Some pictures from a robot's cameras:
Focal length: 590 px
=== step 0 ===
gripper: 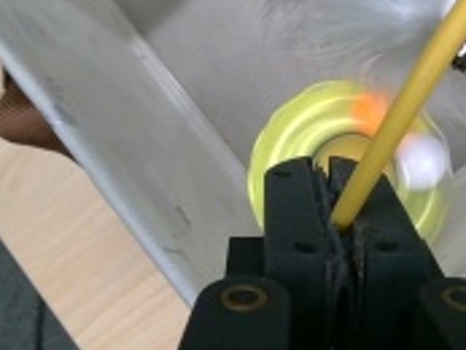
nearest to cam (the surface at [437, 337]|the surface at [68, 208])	The surface at [437, 337].
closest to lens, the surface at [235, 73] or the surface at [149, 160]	The surface at [149, 160].
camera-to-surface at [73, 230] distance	450 millimetres.
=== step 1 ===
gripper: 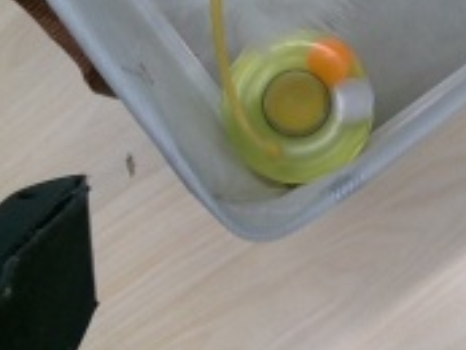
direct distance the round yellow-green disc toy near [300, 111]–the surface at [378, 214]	92 millimetres.
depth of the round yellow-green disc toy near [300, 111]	328 millimetres.
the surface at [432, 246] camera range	364 millimetres.
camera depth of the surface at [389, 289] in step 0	83 millimetres.
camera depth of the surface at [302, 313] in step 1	382 millimetres.
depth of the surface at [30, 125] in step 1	416 millimetres.
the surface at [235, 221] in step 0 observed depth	341 millimetres.
